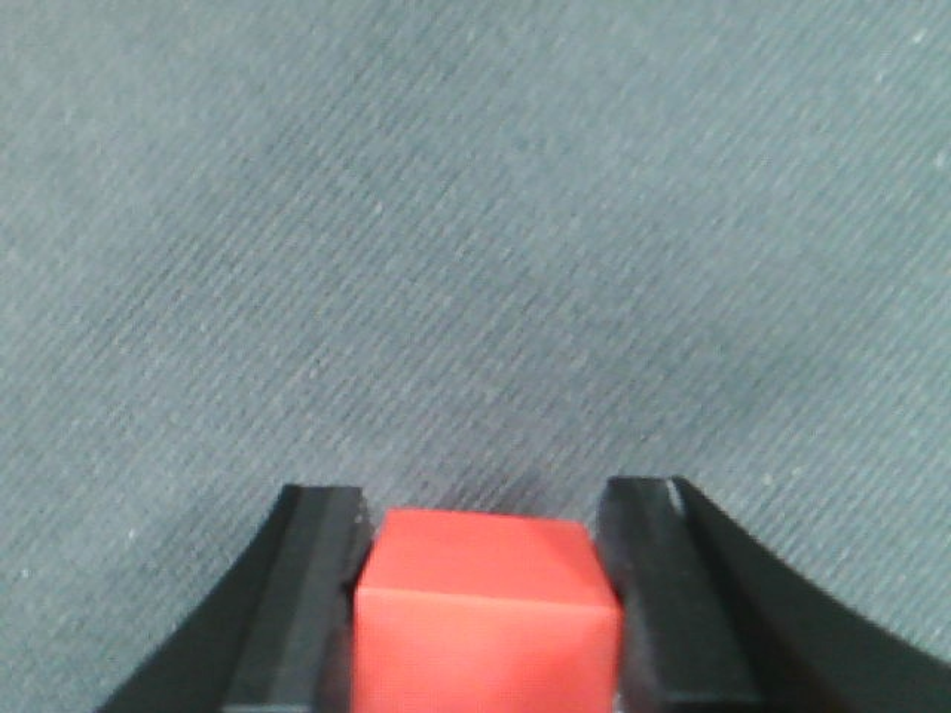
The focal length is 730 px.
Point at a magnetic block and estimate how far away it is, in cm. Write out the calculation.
Pixel: (486, 612)
Endpoints: (355, 610), (621, 617)
Size in pixels = √((621 − 355)² + (617 − 610)²) = 266 px
Real size ≈ 3.2 cm
Distance from the camera = focal length × real size ÷ size in pixels = 730 × 3.2 ÷ 266 = 8.8 cm
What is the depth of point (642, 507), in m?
0.098
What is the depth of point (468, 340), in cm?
14.1
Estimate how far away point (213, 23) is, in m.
0.142
